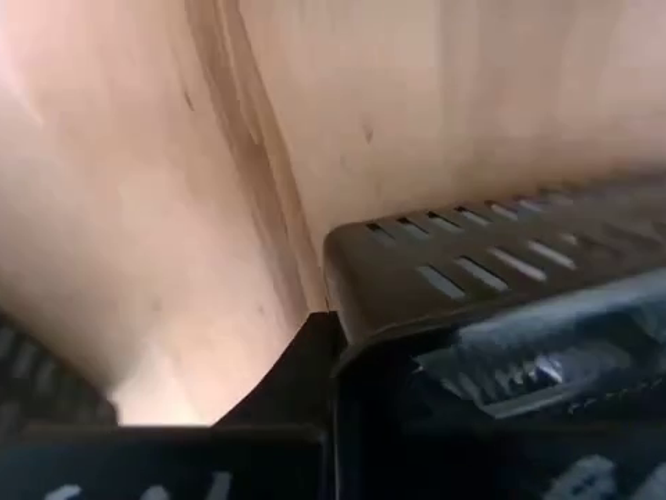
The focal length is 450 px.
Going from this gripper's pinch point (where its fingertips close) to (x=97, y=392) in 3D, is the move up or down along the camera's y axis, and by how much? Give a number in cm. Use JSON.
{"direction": "down", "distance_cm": 2.4}

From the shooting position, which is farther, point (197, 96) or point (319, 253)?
point (319, 253)

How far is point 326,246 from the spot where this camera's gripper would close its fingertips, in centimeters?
2.4

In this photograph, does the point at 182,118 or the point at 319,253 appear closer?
the point at 182,118

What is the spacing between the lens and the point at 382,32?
0.344ft

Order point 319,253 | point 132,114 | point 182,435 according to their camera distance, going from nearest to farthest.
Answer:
point 182,435 → point 132,114 → point 319,253

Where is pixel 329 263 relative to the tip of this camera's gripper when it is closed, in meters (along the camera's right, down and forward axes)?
(-0.002, -0.016, 0.006)

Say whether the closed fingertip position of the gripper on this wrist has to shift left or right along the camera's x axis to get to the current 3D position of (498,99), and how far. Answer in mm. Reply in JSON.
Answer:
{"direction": "right", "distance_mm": 42}

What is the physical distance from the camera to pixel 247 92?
104 mm

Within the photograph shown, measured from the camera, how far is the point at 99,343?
0.413 ft

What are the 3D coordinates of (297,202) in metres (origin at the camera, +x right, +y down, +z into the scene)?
(-0.010, -0.013, 0.120)

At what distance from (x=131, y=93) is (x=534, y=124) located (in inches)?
4.09

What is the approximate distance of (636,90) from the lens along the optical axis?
0.130m

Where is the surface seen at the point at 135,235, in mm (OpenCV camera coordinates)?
(-52, -4, 115)

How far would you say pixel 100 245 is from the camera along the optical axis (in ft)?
0.368

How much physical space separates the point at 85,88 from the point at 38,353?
7.2 cm

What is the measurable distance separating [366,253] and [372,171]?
0.025 meters

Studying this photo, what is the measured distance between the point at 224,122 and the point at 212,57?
1.5 cm

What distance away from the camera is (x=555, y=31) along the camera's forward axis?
0.379ft

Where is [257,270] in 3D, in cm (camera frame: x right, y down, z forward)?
(-2.2, 0.6, 12.7)

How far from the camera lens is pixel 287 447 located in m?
0.034

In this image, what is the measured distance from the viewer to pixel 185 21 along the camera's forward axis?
3.66 inches

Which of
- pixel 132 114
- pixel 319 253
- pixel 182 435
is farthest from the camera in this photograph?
pixel 319 253

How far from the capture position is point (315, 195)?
121 millimetres

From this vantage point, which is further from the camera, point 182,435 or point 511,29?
point 511,29

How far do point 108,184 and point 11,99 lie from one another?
0.027m

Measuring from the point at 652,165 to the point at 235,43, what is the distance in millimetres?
128
